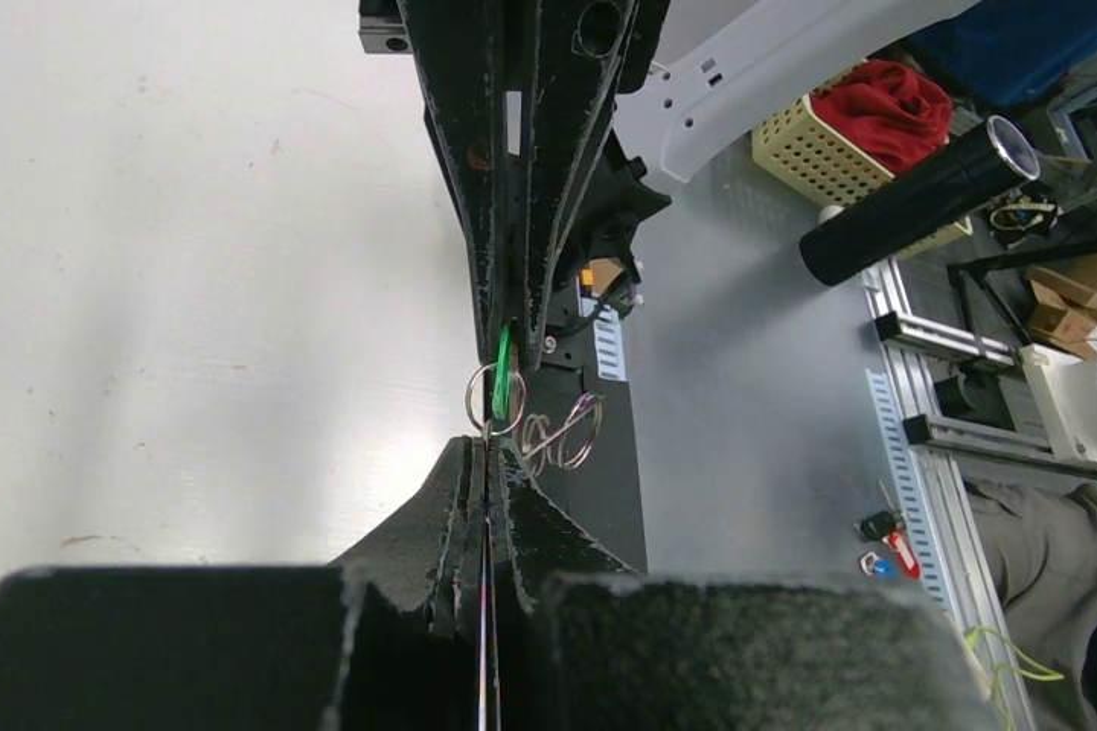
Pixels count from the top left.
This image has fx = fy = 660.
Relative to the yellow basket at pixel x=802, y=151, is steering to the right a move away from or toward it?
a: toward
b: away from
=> a
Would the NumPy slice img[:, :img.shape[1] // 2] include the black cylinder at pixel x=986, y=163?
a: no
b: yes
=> a
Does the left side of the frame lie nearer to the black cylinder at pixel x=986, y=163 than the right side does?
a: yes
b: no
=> b
